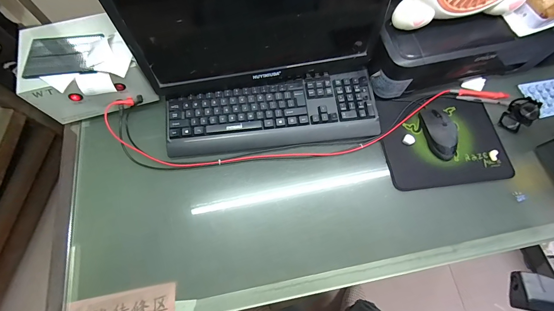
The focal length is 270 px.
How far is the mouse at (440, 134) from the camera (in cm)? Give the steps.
Opposite edges: (429, 107), (449, 160)
Real size: about 11.6 cm
Size in pixels = sqrt((449 - 429)^2 + (160 - 107)^2) = 57 px
Depth = focal length * real size / size in pixels = 270 * 11.6 / 57 = 54.9 cm
